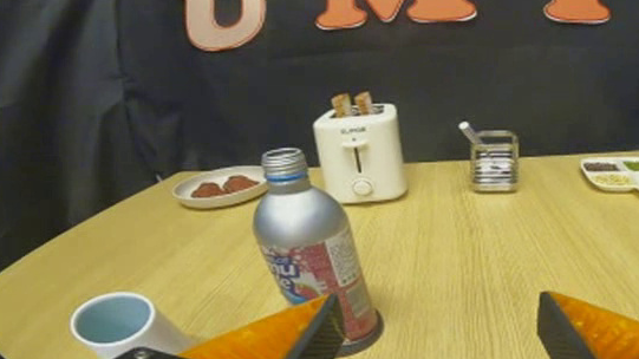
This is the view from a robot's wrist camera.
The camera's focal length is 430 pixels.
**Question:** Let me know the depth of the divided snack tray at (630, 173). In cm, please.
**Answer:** about 46.0 centimetres

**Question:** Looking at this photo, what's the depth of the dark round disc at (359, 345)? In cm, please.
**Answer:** about 24.1 centimetres

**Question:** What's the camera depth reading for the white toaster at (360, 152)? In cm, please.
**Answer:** about 51.4 centimetres

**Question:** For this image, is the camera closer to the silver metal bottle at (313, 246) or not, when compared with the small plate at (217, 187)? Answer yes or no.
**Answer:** yes

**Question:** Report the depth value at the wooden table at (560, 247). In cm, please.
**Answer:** about 32.6 centimetres

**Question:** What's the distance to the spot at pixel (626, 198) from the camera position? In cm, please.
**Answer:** about 40.7 centimetres

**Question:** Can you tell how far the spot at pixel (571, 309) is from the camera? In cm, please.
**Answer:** about 11.0 centimetres

